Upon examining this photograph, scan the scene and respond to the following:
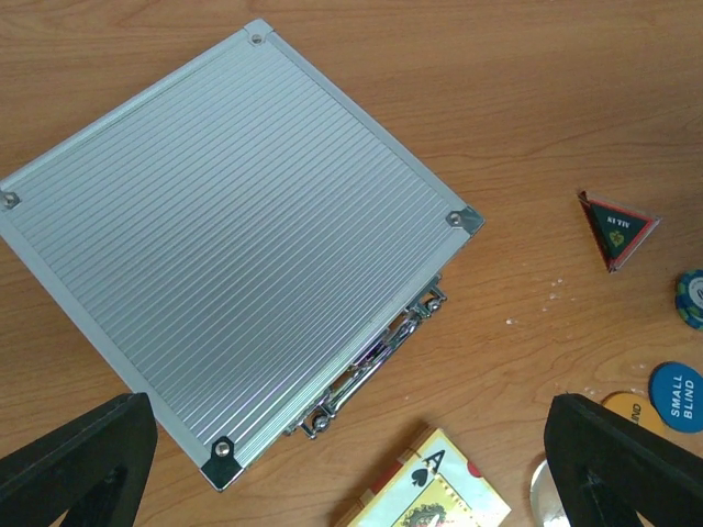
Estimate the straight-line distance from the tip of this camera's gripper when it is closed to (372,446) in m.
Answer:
0.20

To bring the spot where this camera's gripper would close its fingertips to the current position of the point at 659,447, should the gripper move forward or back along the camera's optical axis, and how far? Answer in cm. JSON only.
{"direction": "back", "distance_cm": 2.9}

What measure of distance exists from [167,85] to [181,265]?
0.384 feet

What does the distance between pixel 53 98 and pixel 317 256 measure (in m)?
0.25

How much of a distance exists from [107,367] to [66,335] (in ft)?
0.11

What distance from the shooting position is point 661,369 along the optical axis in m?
0.31

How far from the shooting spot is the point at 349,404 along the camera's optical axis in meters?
0.28

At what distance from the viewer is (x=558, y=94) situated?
0.38 meters

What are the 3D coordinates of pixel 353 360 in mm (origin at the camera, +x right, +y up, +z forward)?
(3, -49, 223)

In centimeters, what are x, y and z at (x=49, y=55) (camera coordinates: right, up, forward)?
(-23.0, 16.3, 32.9)

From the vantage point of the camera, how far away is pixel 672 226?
0.35 meters

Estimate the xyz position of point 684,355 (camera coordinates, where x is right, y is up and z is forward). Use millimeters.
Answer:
(256, -68, 322)

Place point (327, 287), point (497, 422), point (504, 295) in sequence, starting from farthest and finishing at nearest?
point (504, 295)
point (497, 422)
point (327, 287)

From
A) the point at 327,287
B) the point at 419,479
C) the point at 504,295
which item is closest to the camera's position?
the point at 327,287

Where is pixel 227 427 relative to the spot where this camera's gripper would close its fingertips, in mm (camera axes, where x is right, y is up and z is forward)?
(-58, -43, 110)

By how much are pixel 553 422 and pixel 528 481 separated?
23.1 centimetres

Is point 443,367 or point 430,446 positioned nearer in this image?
point 430,446

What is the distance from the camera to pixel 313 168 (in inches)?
9.94

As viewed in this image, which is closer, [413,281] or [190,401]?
[190,401]

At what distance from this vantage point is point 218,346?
216 mm

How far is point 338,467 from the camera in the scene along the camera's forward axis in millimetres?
270

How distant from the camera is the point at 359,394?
284 mm

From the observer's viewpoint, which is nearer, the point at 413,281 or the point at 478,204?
the point at 413,281

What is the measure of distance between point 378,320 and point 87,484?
169mm

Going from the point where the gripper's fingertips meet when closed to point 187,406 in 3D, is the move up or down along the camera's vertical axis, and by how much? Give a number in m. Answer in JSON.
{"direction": "down", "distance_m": 0.034}

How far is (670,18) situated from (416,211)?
397 millimetres

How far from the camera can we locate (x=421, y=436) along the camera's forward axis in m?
0.27
